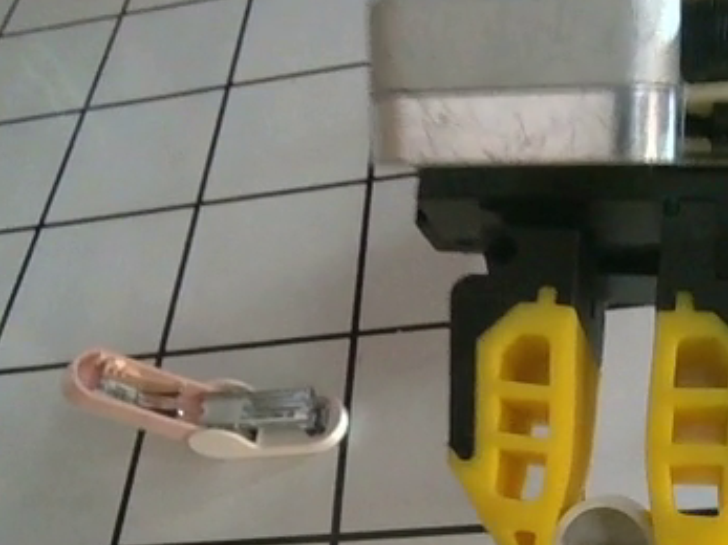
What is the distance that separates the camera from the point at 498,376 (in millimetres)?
166

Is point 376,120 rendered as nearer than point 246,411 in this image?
Yes

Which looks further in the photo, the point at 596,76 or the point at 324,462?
the point at 324,462

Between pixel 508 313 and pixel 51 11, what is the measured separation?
23.51 inches

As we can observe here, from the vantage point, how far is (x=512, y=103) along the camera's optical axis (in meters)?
0.106

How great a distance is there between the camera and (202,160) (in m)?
0.508

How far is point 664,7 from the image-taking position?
100mm

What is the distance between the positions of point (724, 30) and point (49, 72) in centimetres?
58.4

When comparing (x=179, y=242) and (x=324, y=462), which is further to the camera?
(x=179, y=242)

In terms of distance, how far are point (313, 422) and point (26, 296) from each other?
0.209 m

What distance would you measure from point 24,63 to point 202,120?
0.179m

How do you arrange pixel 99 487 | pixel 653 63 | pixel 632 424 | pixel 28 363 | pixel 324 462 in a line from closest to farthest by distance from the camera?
1. pixel 653 63
2. pixel 632 424
3. pixel 324 462
4. pixel 99 487
5. pixel 28 363

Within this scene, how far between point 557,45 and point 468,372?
0.265ft

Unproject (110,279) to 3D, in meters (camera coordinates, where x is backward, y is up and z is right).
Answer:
(-0.468, -0.005, -0.135)

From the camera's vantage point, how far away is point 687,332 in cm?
15.1

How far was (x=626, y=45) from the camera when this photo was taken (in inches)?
3.96

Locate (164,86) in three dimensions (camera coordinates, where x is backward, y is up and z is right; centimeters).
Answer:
(-56.6, 11.8, -12.6)

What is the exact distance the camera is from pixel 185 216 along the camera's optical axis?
0.482 metres

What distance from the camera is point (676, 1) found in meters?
0.101

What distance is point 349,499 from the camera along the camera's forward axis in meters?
0.343

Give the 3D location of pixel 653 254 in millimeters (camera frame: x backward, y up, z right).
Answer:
(-190, 4, 68)

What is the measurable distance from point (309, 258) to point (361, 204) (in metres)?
0.042

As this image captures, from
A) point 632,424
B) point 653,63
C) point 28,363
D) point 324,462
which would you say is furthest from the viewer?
point 28,363
